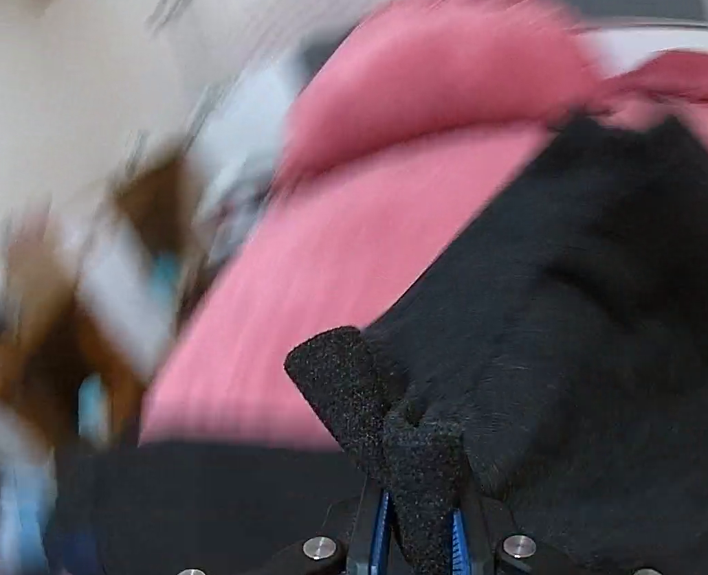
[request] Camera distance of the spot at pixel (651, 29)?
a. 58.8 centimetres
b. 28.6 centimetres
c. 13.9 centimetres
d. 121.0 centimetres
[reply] d
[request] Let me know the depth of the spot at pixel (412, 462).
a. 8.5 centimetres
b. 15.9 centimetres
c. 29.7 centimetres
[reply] a
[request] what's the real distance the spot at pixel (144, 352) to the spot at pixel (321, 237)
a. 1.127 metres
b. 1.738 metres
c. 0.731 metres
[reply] a
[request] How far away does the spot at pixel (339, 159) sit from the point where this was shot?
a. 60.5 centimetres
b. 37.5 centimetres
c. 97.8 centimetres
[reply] c
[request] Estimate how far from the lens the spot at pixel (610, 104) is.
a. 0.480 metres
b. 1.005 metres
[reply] b
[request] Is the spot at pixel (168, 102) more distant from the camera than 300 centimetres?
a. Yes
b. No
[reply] b
